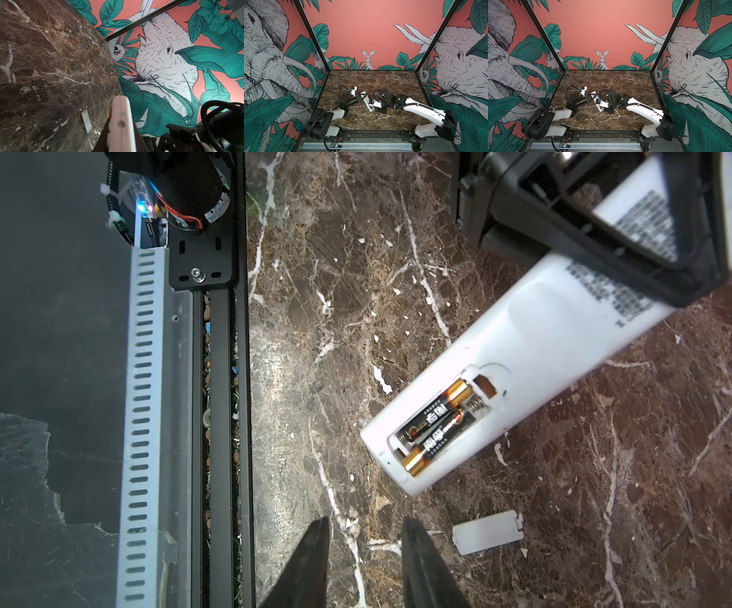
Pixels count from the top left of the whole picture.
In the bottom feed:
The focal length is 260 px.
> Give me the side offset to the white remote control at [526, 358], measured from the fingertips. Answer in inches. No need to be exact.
3 inches right.
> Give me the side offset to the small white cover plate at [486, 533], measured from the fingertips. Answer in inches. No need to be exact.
5 inches right.
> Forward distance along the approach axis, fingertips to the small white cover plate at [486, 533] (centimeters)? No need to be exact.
Approximately 9 centimeters.
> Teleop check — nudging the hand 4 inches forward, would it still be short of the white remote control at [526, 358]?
No.
